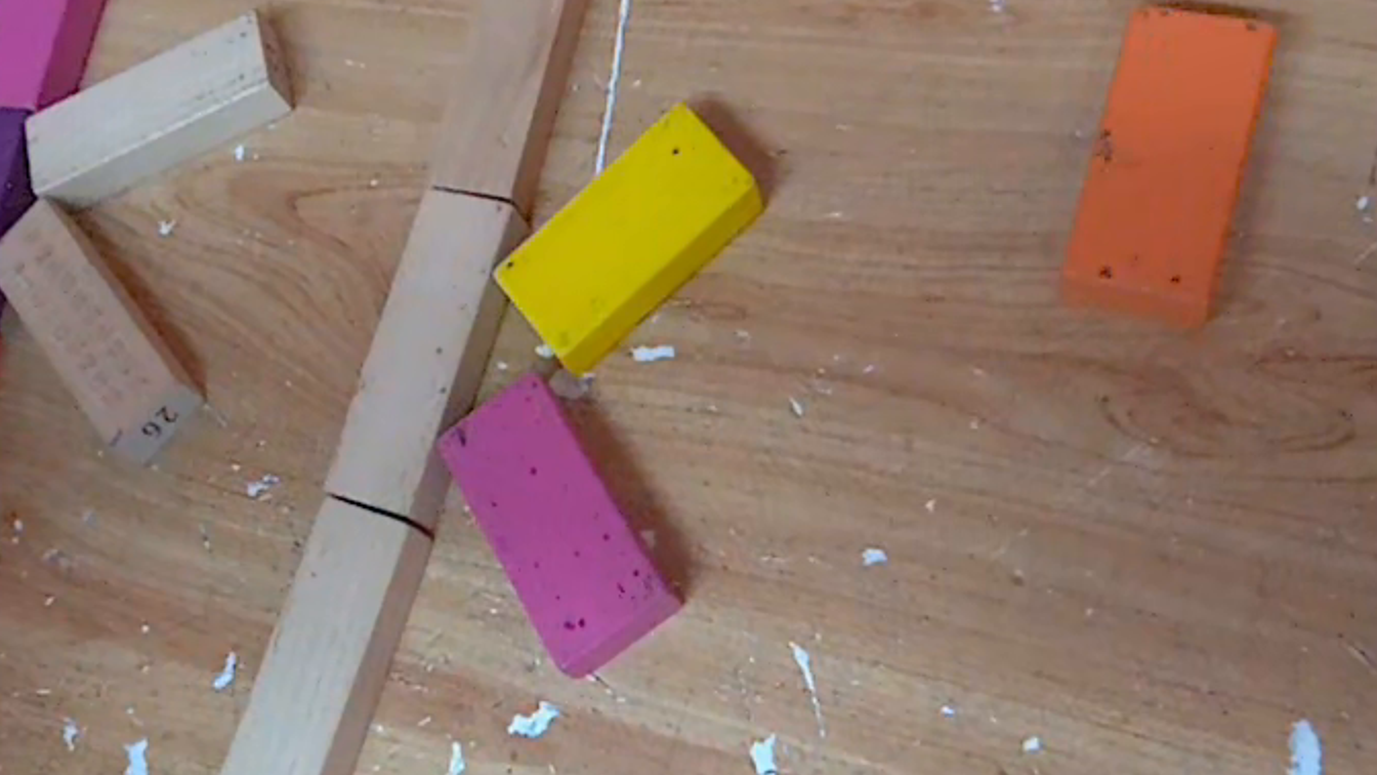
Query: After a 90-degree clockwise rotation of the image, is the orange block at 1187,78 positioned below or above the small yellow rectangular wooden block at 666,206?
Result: below
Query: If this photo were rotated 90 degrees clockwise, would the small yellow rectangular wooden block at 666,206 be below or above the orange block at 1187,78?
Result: above
